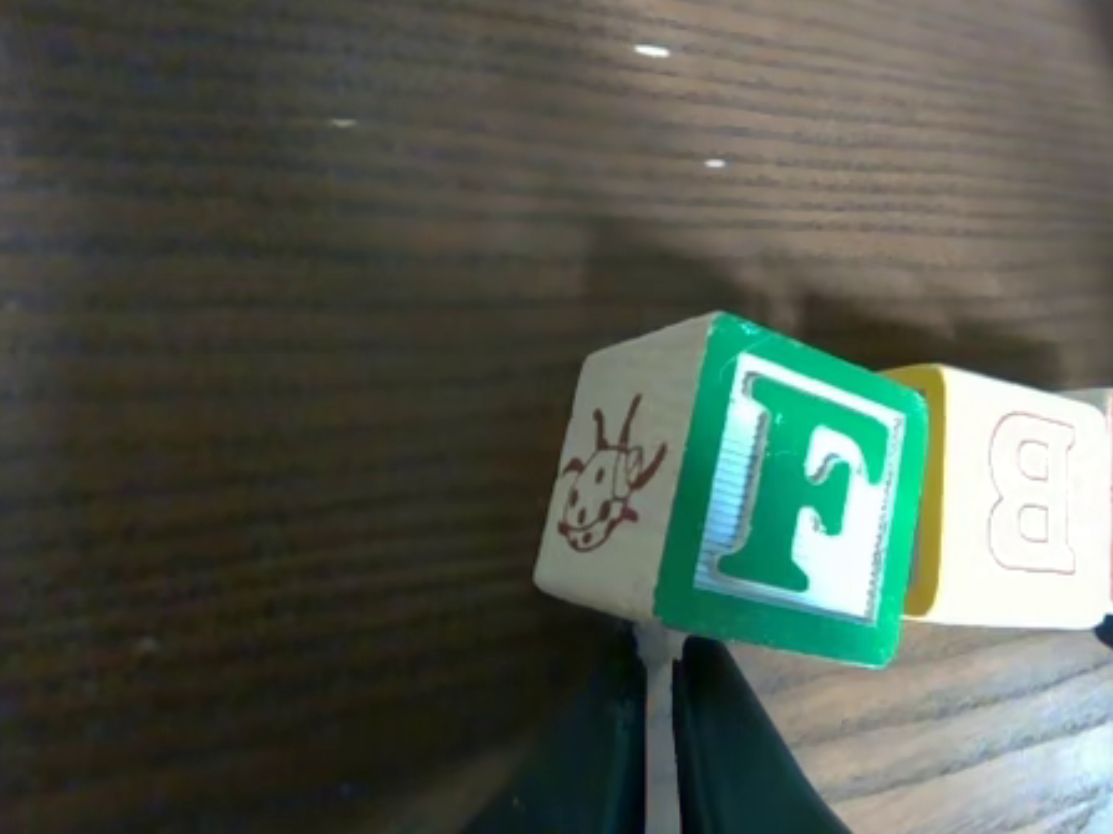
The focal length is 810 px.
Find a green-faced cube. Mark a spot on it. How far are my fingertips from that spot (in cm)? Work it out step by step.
Where the fingertips would meet: pixel (652, 673), depth ≈ 9.5 cm
Green-faced cube: pixel (730, 526), depth ≈ 7.6 cm
Forward = object depth - fingertip depth = 7.6 - 9.5 = -1.9 cm
Right of the fingertips ≈ 0.8 cm
Down from the fingertips ≈ -2.1 cm
Straight-line distance = √(forward² + right² + down²) = √((-1.9)² + 0.8² + (-2.1)²) = 2.9 cm
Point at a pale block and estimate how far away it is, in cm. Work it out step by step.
Location: (1012, 558)
Opposite edges: (998, 382), (998, 626)
Apparent size = 626 - 382 = 244 px
Actual size ≈ 2.9 cm
Distance = focal length · actual size / apparent size = 810 · 2.9 / 244 = 9.6 cm
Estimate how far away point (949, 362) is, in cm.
13.9
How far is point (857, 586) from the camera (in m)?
0.08
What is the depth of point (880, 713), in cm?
12.3
